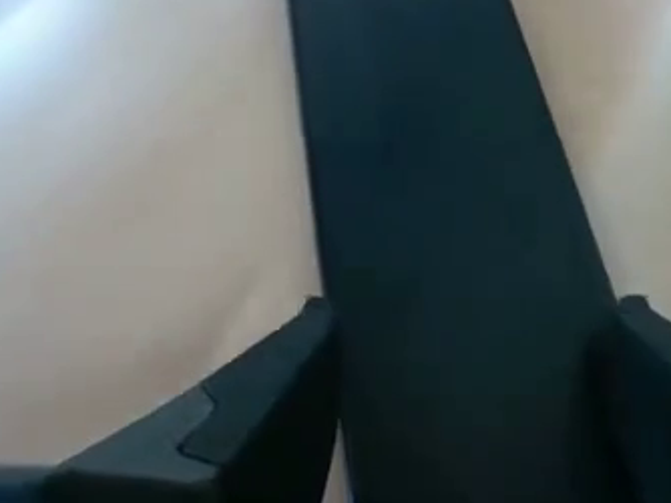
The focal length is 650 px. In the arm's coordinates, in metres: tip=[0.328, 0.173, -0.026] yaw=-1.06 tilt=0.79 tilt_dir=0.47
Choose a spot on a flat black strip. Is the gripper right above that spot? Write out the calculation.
Flat black strip: pixel (438, 230)
Where the gripper would land: (472, 328)
Error right in the picture: about -0.007 m
Error up in the picture: about 0.011 m
Picture right, in the arm's axes = (cos(yaw), sin(yaw)) = (cos(-1.06), sin(-1.06)) = (0.489, -0.872)
Picture up, in the arm's axes = (-sin(yaw), cos(yaw)) = (0.872, 0.489)
Move = error right * picture right + error up * picture up = -0.007 * (0.489, -0.872) + 0.011 * (0.872, 0.489) = (0.006, 0.011) m
Target = tip + move = (0.328, 0.173) + (0.006, 0.011) = (0.334, 0.184) m
Length of the move = sqrt(0.006^2 + 0.011^2) = 0.013 m
Lined up (within 0.02 m)? 0.013 < 0.02, so yes
